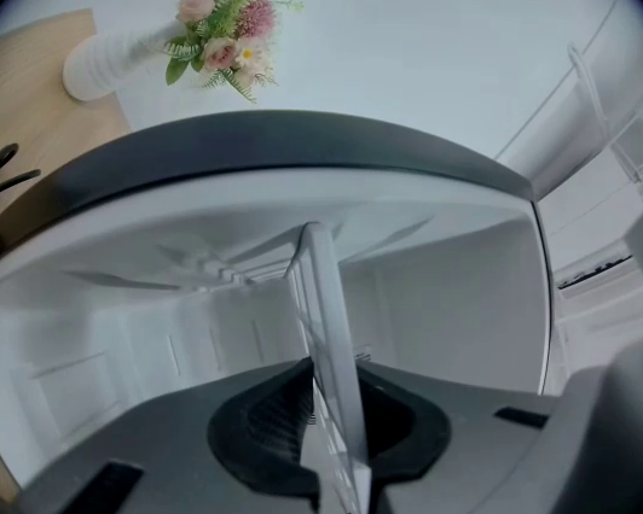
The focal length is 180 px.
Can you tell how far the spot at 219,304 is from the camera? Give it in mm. About 210 mm
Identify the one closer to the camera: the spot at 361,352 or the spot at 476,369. The spot at 476,369
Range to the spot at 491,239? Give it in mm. About 107 mm
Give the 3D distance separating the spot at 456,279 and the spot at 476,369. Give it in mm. About 92 mm
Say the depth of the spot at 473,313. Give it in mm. About 128 mm
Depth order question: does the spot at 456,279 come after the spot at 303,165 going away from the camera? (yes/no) Yes
